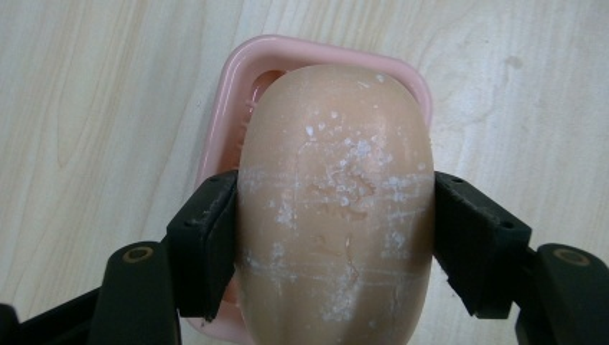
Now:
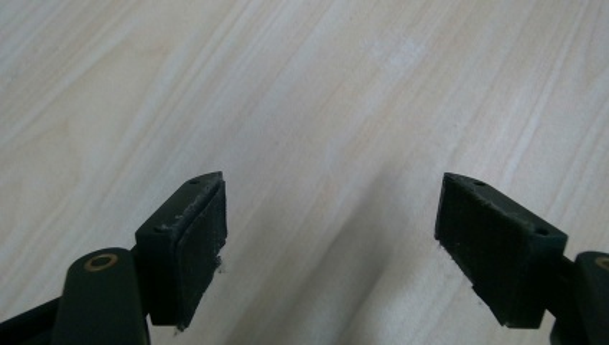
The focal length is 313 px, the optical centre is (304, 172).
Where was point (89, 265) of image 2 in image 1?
on the gripper
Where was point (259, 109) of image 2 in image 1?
out of view
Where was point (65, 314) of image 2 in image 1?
on the gripper
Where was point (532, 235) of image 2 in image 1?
on the gripper
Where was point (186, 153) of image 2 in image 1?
out of view
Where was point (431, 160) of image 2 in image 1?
out of view
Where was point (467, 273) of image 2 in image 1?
on the gripper
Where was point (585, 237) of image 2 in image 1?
out of view
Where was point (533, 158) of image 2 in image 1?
out of view
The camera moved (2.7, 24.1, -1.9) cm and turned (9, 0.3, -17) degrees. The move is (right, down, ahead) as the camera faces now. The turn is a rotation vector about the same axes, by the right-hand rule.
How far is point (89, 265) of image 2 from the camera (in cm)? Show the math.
Same point in image 1: it moves with the camera, so can't triangulate
Depth ≈ 6.4 cm
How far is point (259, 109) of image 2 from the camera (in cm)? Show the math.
Same point in image 1: out of view, so can't triangulate
Depth ≈ 13.6 cm
